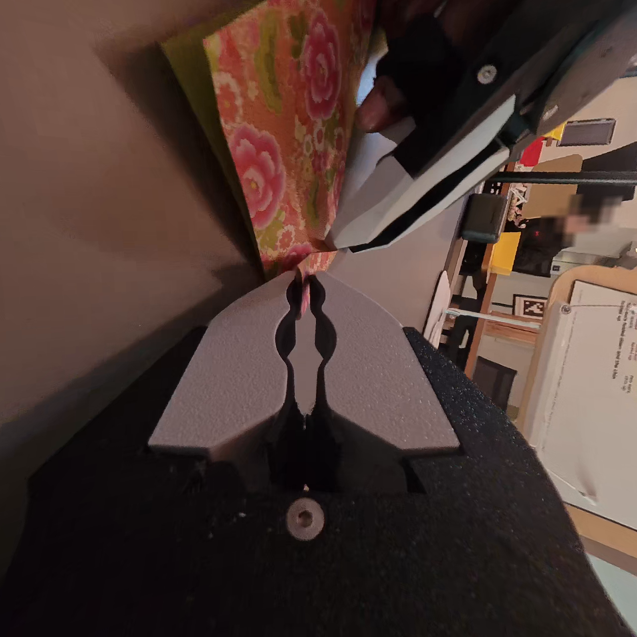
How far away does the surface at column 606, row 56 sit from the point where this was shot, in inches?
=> The surface at column 606, row 56 sits 4.4 in from the camera.
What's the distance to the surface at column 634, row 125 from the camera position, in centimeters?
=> The depth of the surface at column 634, row 125 is 409.3 cm.
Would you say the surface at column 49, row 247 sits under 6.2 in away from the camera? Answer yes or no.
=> Yes.
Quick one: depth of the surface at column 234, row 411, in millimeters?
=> Measured from the camera, the surface at column 234, row 411 is 72 mm away.
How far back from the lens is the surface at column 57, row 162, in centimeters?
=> The surface at column 57, row 162 sits 6.4 cm from the camera.
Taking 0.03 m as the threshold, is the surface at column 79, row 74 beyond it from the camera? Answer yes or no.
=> Yes.
